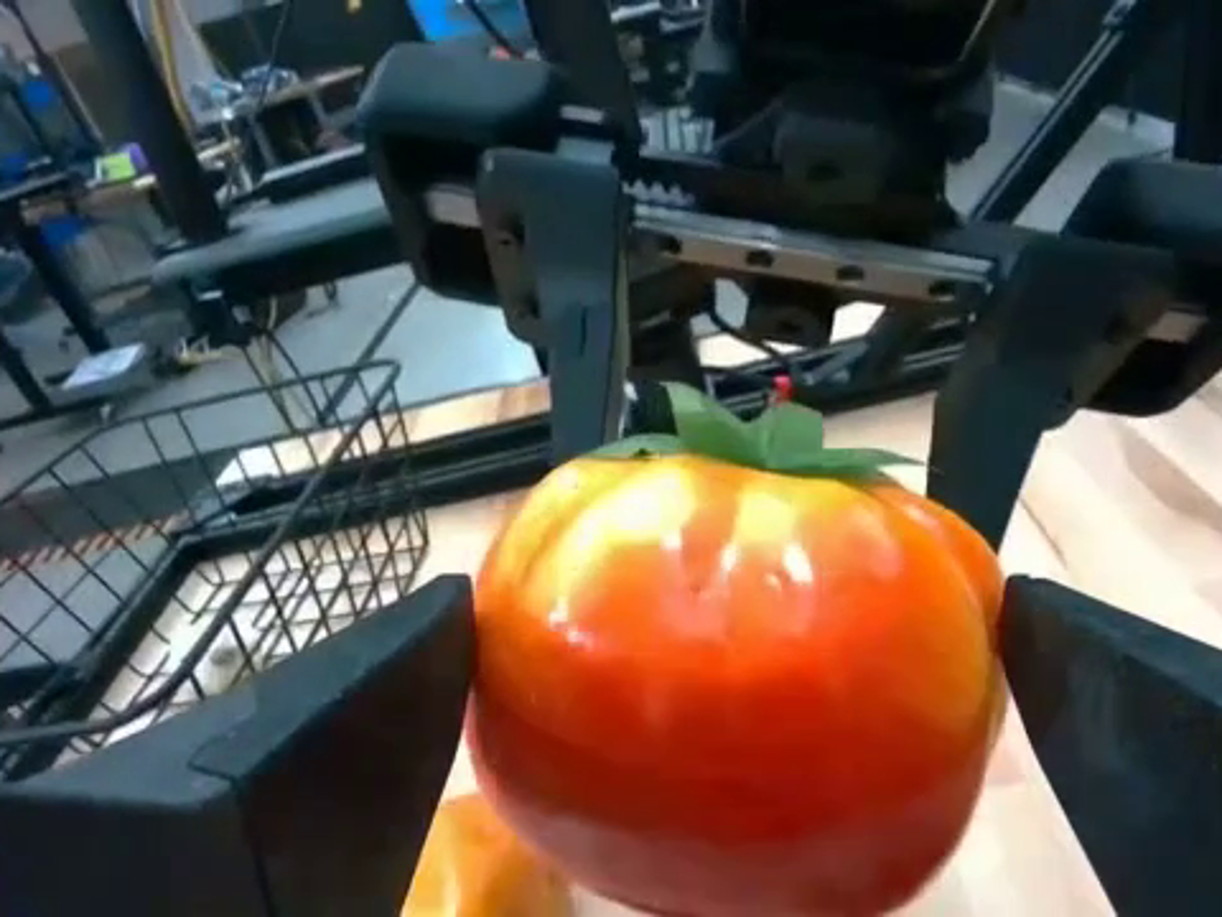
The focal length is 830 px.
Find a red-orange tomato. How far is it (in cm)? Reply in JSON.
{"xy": [742, 689], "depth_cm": 8.5}
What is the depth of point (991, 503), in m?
0.147
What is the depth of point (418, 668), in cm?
8.7
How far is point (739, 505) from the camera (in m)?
0.095
